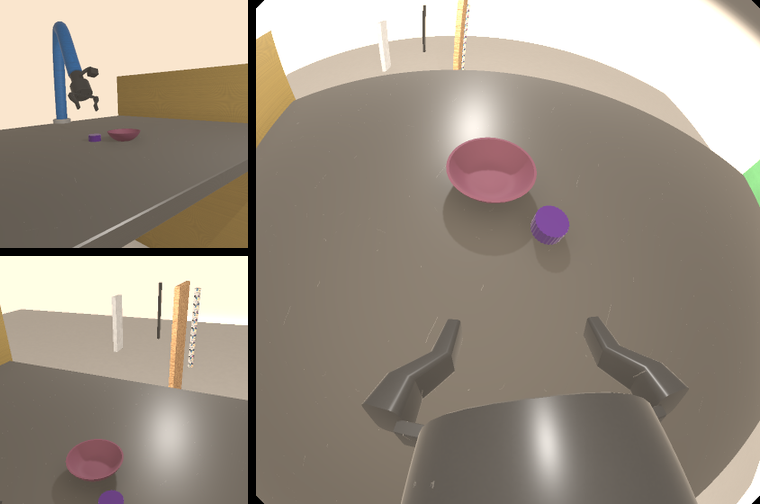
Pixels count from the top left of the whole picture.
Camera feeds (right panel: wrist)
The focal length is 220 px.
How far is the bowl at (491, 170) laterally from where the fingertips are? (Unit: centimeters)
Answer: Something like 2.8cm to the left.
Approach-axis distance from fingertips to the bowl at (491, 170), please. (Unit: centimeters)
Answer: 18.4cm more.
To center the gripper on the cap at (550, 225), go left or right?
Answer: That's right.
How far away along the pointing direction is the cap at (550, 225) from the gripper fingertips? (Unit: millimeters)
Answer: 129mm ahead.
